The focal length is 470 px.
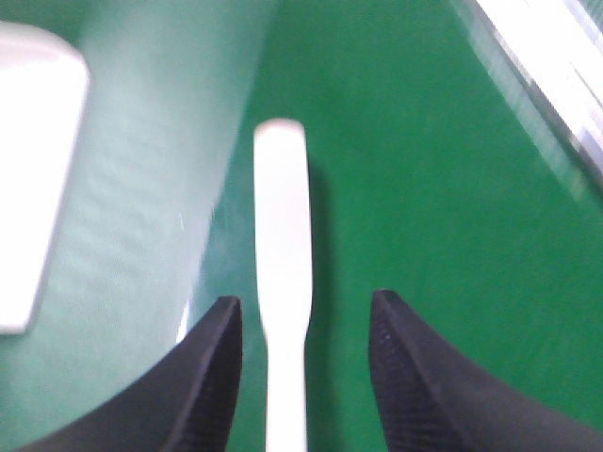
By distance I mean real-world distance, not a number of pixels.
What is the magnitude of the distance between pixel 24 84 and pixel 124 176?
129 mm

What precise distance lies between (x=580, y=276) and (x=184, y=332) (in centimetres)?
31.2

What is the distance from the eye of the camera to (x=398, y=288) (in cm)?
36.9

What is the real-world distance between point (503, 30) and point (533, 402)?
0.450m

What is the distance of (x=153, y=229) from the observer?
1.258 feet

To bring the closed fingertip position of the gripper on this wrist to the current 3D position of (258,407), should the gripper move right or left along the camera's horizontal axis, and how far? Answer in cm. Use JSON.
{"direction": "left", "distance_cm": 3.3}

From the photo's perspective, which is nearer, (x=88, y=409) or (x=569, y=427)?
(x=569, y=427)

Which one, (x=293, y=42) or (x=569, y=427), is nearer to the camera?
(x=569, y=427)

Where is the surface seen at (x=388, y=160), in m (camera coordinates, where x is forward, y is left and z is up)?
(0.402, -0.074, 0.044)

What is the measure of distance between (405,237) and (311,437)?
167 mm

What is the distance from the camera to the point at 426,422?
0.075 meters

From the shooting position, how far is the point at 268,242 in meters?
0.325

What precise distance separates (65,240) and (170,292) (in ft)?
0.320

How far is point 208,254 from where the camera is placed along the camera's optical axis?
1.238 feet

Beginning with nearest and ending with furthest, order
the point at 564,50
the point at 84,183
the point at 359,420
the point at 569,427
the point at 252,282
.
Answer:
the point at 569,427, the point at 359,420, the point at 252,282, the point at 84,183, the point at 564,50

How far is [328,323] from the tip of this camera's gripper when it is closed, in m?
0.247

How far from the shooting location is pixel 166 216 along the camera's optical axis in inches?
15.22

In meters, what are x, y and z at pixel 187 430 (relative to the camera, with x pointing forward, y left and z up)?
(0.069, 0.017, -0.032)

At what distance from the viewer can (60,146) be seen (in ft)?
1.316

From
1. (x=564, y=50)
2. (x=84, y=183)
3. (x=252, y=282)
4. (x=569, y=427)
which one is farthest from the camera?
(x=564, y=50)

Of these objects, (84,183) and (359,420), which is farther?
(84,183)

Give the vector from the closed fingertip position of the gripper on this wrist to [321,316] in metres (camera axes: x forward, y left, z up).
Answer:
(0.242, -0.014, -0.052)

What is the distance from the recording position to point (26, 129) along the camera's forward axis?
0.406m

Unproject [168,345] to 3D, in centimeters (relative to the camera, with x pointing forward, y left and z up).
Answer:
(35.6, 10.2, -10.1)

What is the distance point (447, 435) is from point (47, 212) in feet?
1.296

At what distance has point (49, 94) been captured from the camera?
1.360ft

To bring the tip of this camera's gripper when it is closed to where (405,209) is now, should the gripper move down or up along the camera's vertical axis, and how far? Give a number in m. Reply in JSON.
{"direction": "up", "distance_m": 0.032}
